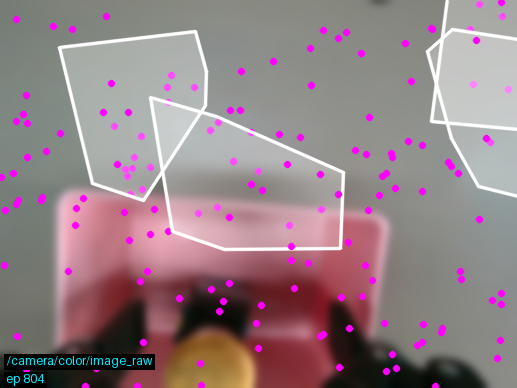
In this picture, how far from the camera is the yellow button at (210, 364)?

13 centimeters.

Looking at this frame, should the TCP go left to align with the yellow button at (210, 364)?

Yes.

